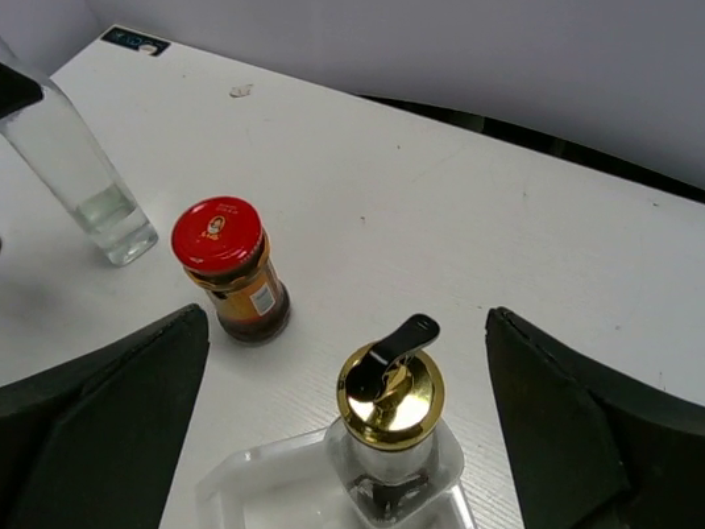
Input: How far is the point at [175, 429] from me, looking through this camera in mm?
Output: Approx. 126 mm.
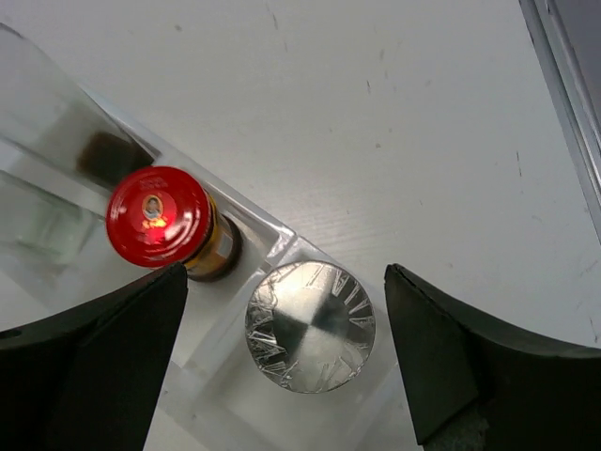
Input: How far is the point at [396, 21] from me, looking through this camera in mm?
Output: Approx. 411 mm.
